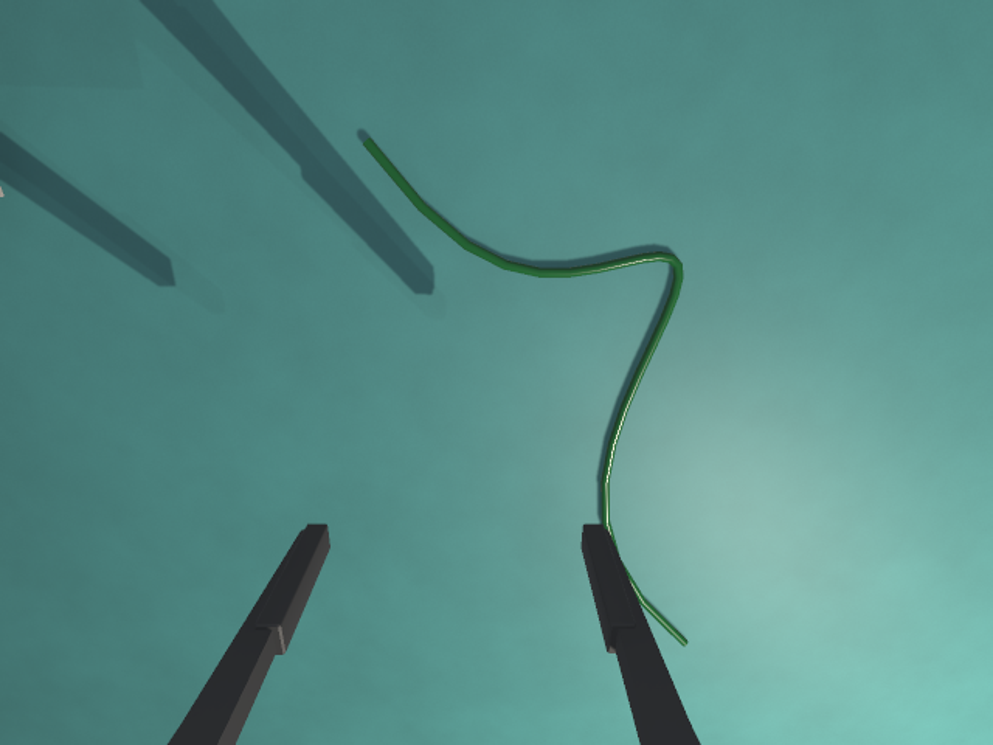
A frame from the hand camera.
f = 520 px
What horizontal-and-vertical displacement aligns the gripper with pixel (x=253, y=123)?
left by 3.1 inches and up by 5.0 inches
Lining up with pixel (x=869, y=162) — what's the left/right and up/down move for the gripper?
right by 6.2 inches and up by 4.4 inches
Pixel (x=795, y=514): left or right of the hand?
right
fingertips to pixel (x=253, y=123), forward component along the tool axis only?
3.2 inches
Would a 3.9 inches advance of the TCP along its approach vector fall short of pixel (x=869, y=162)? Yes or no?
no
